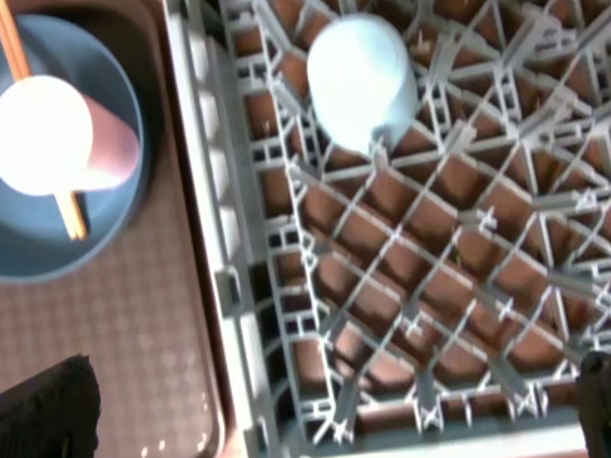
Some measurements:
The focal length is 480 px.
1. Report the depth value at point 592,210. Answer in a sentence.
The distance between the lens and point 592,210 is 32.6 centimeters.
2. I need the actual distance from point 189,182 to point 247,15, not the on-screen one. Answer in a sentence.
The distance of point 189,182 from point 247,15 is about 14.1 centimeters.
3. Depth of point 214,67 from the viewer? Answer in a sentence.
Point 214,67 appears at a camera distance of 33.7 centimeters.
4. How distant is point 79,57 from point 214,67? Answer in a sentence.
As the crow flies, point 214,67 to point 79,57 is 13.0 centimeters.
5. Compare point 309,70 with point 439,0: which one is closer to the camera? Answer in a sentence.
Looking at point 309,70 and point 439,0, the camera sits closer to point 309,70.
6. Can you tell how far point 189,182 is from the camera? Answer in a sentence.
The distance from the camera to point 189,182 comes out to 40.0 centimeters.
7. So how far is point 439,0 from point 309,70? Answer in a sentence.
Going straight from point 439,0 to point 309,70 covers 15.3 centimeters.
